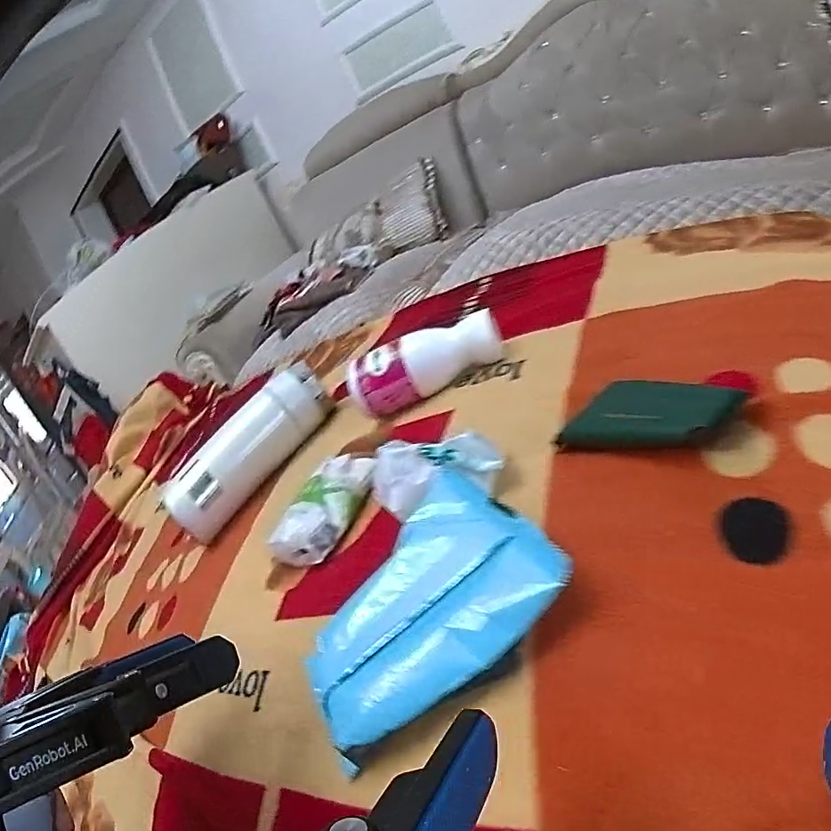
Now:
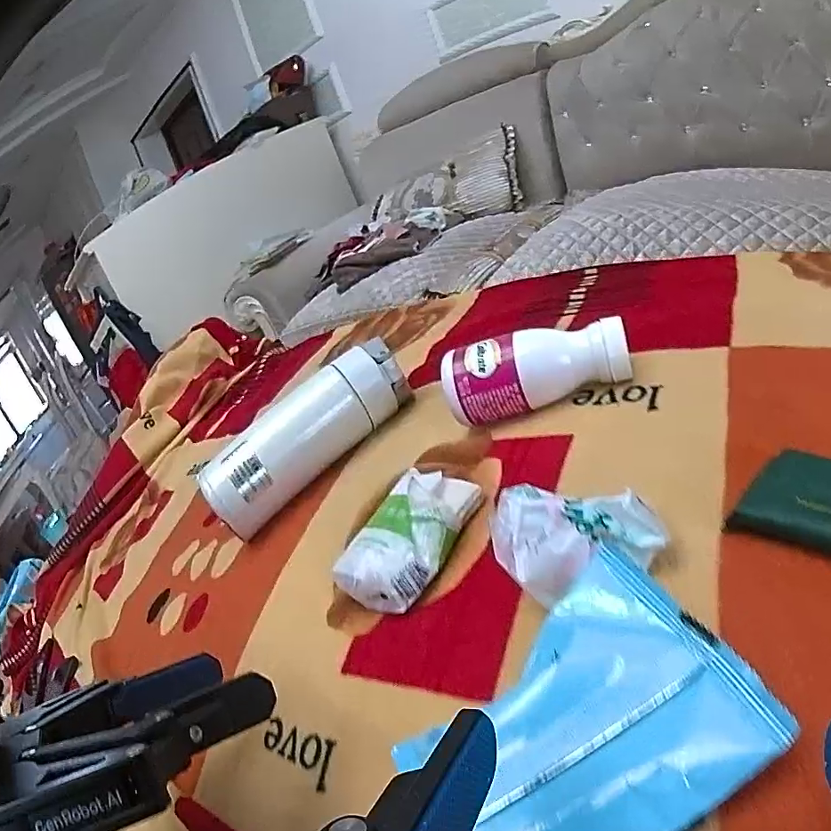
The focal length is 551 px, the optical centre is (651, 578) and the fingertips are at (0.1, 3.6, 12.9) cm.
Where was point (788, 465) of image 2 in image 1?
[611, 392]
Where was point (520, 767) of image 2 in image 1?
[369, 634]
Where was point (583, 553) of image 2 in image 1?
[434, 479]
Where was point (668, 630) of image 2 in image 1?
[484, 516]
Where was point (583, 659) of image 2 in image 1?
[419, 548]
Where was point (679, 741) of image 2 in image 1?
[486, 591]
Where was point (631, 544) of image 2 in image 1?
[473, 468]
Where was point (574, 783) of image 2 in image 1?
[410, 638]
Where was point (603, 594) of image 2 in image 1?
[440, 501]
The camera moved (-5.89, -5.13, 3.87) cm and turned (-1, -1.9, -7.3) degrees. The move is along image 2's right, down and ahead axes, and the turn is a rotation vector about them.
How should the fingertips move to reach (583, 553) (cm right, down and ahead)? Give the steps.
In image 1: (434, 479)
Lens distortion: too large to triangulate
Depth ≈ 19.9 cm
Right of the camera = (x - centre x) · depth / focal length = (583 - 651) · 19.9 / 551 = -2.5 cm
Down from the camera = (y - centre y) · depth / focal length = (553 - 578) · 19.9 / 551 = -0.9 cm
Offset = (right, down, depth) - fingertips = (-2.5, -0.9, 19.9) - (0.1, 3.6, 12.9) = (-2.6, -4.5, 7.0) cm
Between the fingers? no
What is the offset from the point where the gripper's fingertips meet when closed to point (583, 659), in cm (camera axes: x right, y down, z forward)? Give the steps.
In image 1: (419, 548)
Lens distortion: small
With the camera's turn undone = (419, 548) rotated by (1, 1.9, 7.3) degrees = (446, 511)
Parallax in y = 511 - 659 = -148 px
Pixels from centre = 511 - 578 = -67 px
Depth = (focal length · move down - pixels from centre · move ahead) / parallax = (551 · (-5.13) - (-67) · 3.87) / (-148) = (-2826.63 - (-259.29)) / (-148) = -2567.34 / (-148) = 17.3 cm
Right of the camera = (x - centre x) · depth / focal length = (583 - 651) · 17.3 / 551 = -2.1 cm
Down from the camera = (y - centre y) · depth / focal length = (659 - 578) · 17.3 / 551 = 2.5 cm
Offset = (right, down, depth) - fingertips = (-2.1, 2.5, 17.3) - (0.1, 3.6, 12.9) = (-2.2, -1.1, 4.4) cm
Between the fingers? no
